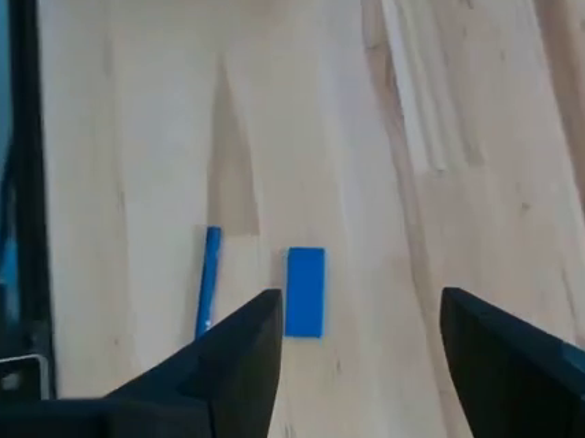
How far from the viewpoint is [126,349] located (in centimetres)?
26.5

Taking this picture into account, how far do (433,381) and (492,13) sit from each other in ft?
0.721

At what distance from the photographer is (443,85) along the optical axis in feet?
0.852

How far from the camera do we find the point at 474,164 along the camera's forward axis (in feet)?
0.815

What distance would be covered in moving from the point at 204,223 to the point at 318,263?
7.3 cm

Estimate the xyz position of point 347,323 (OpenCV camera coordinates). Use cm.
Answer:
(3.1, 5.9, 24.6)

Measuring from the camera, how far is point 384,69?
268mm

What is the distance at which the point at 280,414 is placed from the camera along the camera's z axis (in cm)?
24.4

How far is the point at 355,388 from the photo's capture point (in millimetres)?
239

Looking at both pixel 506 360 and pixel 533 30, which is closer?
pixel 506 360

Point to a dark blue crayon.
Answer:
(208, 299)

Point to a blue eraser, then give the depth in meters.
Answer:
(303, 293), 0.251 meters

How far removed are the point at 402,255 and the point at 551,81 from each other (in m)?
0.135

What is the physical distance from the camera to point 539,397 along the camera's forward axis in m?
0.064

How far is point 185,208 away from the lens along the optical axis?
274 mm

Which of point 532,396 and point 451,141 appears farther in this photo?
point 451,141

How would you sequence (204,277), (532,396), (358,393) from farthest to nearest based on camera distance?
(204,277), (358,393), (532,396)

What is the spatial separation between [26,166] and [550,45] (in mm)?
334

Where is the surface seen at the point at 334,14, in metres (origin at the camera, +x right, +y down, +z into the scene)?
(0.027, -0.128, 0.280)
